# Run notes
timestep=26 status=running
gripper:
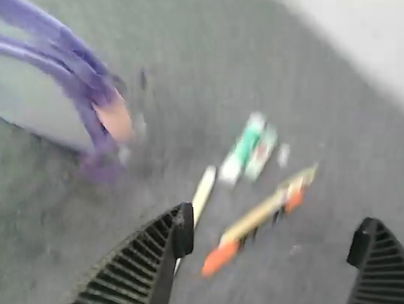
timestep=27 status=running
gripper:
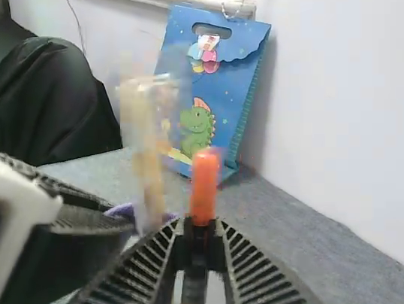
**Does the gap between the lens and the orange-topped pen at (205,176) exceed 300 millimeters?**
No

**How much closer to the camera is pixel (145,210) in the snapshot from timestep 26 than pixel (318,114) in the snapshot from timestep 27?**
141 millimeters

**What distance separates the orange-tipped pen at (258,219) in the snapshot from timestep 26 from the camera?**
359 millimeters

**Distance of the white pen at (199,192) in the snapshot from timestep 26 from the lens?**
351 millimeters

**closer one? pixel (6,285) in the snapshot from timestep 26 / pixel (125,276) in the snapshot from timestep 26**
Pixel (125,276) in the snapshot from timestep 26

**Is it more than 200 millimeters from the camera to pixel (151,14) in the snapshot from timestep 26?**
Yes

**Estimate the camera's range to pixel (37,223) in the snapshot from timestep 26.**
308 millimeters

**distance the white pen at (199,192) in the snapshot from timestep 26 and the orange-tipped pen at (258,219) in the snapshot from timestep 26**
70 millimeters

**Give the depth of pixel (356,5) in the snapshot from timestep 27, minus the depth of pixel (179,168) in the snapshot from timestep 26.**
55 millimeters

